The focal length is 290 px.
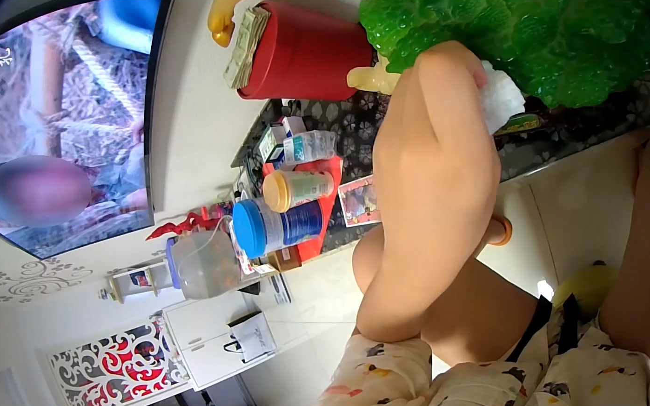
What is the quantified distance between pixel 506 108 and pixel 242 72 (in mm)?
419

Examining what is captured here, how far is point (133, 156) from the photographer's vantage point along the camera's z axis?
599 mm

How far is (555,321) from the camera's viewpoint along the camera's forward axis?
1.068 feet

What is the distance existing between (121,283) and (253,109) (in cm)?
215.6

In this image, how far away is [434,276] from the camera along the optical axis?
163 mm

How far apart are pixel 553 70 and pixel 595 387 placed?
0.28 m

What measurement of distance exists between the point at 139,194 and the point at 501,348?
1.02 m

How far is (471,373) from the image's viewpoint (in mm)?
243

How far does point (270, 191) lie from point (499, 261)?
24.05 inches

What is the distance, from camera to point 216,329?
2.14 m

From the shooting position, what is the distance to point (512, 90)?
107mm

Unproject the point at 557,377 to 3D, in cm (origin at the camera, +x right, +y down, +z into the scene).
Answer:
(22.4, 17.1, 17.2)

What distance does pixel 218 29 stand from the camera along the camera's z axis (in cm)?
15.4

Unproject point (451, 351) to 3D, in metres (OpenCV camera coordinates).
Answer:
(0.183, 0.221, 0.352)

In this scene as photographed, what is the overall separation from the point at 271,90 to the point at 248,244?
318mm

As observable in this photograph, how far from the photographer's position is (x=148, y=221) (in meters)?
1.03

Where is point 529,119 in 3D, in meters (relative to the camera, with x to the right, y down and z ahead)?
(0.198, -0.091, 0.224)

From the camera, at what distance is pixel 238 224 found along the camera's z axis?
2.019ft
